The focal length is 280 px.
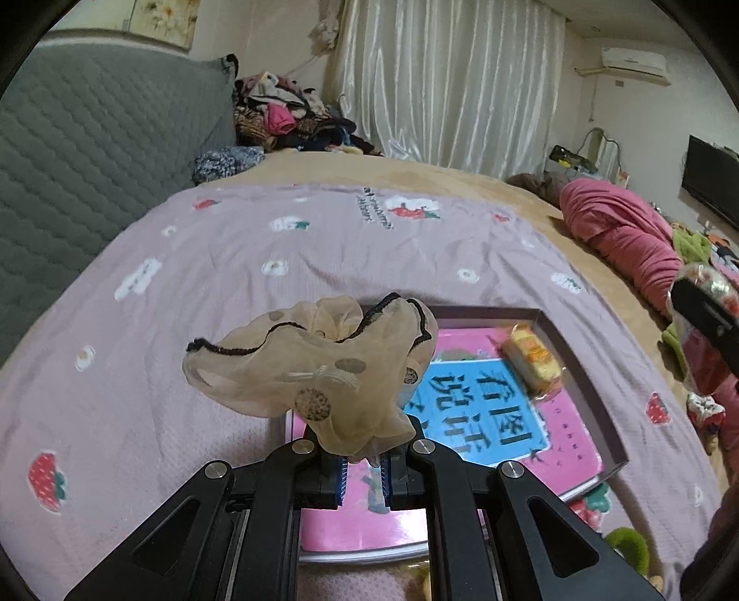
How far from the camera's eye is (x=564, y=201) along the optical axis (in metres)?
0.743

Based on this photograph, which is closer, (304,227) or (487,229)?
(304,227)

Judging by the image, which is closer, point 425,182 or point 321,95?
point 425,182

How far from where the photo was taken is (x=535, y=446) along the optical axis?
206 mm

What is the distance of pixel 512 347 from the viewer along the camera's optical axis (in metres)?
0.277

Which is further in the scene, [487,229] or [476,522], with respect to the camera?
[487,229]

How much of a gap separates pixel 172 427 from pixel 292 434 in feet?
0.340

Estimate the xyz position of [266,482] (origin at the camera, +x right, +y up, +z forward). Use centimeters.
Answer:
(-2.6, -4.3, 6.2)

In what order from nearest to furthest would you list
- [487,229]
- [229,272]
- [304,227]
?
1. [229,272]
2. [304,227]
3. [487,229]

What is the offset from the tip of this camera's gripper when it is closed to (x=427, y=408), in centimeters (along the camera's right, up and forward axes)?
(5.4, -4.4, 10.3)

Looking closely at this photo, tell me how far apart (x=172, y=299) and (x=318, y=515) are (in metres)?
0.289

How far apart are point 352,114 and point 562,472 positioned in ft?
7.889

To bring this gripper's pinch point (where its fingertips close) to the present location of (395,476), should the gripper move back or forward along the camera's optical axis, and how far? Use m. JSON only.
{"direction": "back", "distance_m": 0.061}

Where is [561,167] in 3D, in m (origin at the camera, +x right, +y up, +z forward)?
(1.943, 1.482, 2.033)

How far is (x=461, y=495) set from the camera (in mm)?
57

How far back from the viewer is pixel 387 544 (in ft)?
0.474

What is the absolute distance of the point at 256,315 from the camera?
29.1cm

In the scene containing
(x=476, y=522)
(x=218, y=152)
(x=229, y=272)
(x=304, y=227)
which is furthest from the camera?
(x=218, y=152)

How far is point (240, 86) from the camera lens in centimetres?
122.8

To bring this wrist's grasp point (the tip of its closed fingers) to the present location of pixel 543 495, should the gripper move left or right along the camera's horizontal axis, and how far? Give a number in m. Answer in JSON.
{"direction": "right", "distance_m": 0.045}

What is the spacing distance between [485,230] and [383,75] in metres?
2.007

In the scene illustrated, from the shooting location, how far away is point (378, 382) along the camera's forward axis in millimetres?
74

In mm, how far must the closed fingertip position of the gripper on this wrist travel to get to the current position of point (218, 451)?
137

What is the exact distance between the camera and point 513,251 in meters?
0.495

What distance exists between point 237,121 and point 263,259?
4.418 ft

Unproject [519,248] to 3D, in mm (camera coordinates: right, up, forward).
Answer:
(316, 142, 513)

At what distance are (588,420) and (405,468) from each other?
0.275 metres
